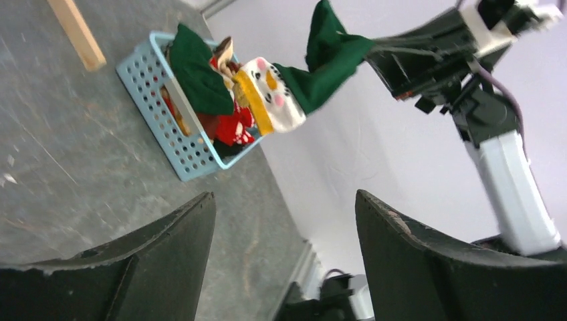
Looking at this photo, what's the depth of pixel (176,113)? In centimeters, please.
Answer: 41.1 centimetres
Looking at this photo, what's the depth of pixel (499,156)? In centimeters, please.
Answer: 39.9 centimetres
Looking at this photo, what's the depth of pixel (535,52)? In centimeters, please.
Answer: 64.4 centimetres
Looking at this photo, what's the depth of pixel (34,21)? In centimeters, please.
Answer: 32.7 centimetres
